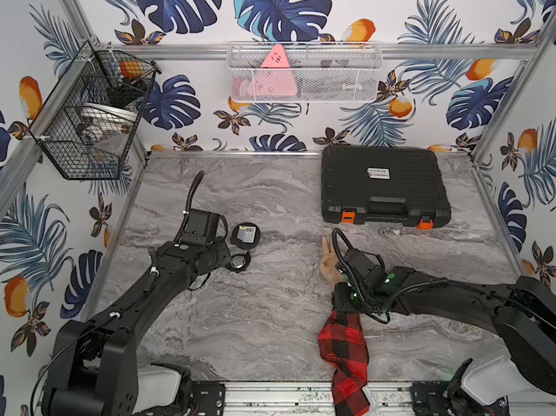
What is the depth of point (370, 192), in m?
1.065
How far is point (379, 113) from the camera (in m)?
1.147
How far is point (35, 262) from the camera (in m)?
0.757
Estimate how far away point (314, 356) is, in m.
0.823
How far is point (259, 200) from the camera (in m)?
1.120
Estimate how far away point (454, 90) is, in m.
1.077
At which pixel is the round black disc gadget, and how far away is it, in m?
(246, 235), 1.013 m
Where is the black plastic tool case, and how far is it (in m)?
(396, 185), 1.065 m
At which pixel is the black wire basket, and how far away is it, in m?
(84, 129), 0.853 m
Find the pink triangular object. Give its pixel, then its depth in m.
(276, 72), 0.941 m
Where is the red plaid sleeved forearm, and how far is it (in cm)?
(342, 340), 80.6 cm
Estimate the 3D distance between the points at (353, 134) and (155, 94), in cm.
66.0
